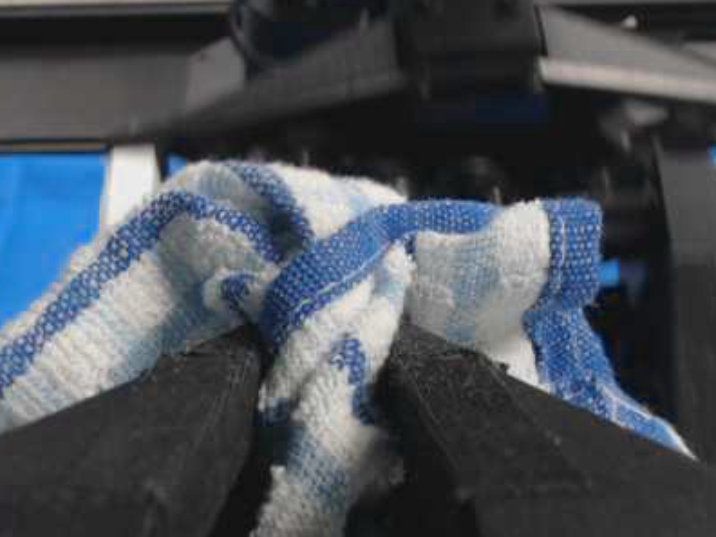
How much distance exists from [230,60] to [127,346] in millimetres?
632

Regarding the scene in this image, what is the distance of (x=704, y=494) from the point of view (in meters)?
0.094

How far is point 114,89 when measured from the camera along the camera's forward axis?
30.16 inches

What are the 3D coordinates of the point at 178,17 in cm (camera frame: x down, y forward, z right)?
(-17.8, 81.4, -12.7)

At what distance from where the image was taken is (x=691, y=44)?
2.621ft

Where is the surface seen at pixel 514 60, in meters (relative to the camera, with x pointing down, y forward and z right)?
(-0.042, 0.236, 0.032)

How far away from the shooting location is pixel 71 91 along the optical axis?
0.765 metres

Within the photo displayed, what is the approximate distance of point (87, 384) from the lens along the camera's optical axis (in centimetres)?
13.9

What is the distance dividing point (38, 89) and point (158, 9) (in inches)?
4.25

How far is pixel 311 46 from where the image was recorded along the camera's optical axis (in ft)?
2.074

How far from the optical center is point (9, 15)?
0.816 m

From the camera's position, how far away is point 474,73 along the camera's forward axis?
0.774 ft

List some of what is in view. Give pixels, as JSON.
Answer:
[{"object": "towel", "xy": [348, 266]}]
